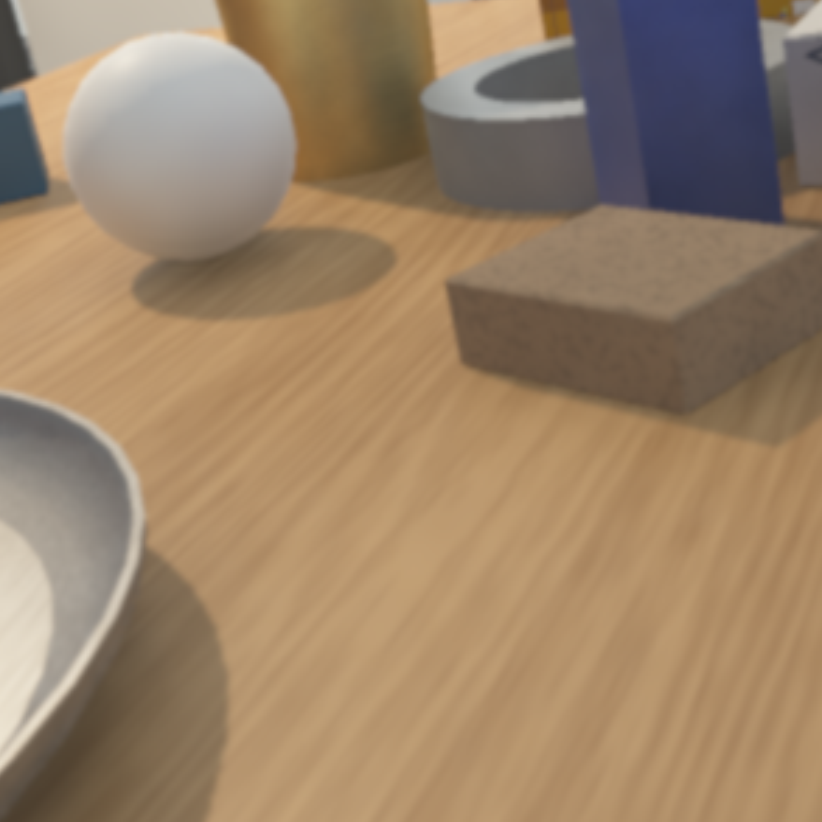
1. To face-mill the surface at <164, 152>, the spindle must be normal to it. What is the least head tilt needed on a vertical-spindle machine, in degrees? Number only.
79
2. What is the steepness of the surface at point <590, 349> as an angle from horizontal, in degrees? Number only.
90
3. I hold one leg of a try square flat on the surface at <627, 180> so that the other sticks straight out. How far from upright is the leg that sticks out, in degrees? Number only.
90
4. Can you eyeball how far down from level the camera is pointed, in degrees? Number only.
23
